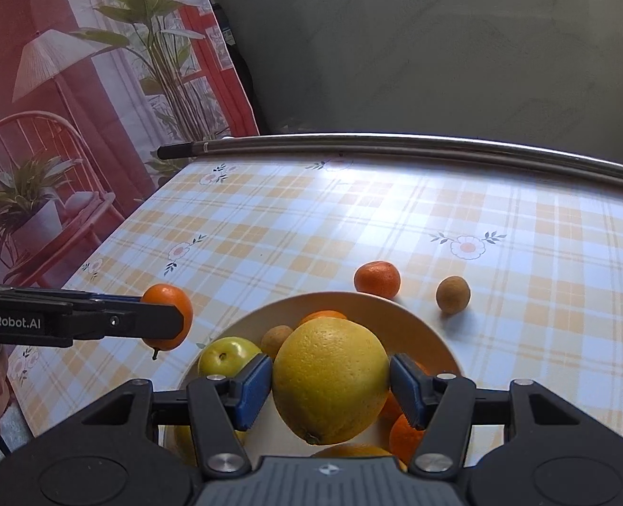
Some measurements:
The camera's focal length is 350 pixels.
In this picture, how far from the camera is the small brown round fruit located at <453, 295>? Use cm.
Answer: 23.2 cm.
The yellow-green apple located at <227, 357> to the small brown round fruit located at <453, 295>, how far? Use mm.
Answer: 158 mm.
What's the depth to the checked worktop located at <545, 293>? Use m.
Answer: 0.227 m.
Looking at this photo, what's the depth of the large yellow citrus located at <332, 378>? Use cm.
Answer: 11.8 cm.
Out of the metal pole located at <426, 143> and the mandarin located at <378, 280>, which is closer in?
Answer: The mandarin.
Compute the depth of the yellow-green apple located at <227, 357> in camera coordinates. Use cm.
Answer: 21.4 cm.
